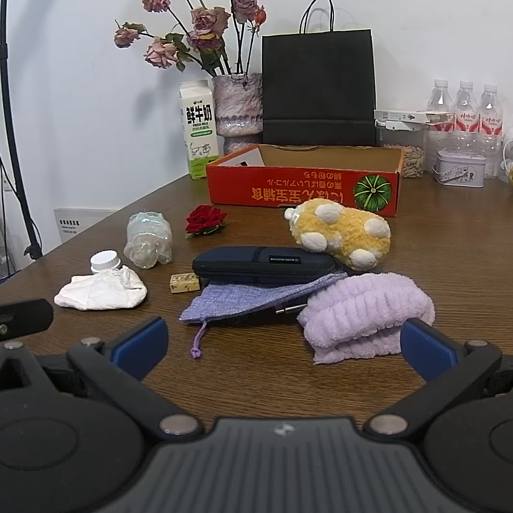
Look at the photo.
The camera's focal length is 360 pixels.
A vertical line starts at the photo's centre and slides sideways. To cross the lamp stand at (19, 189) before reaching a side edge, which way should it slide, left or right? Left
Gust hitting the yellow plush toy on its centre-facing side: would it move left or right in the photo? Right
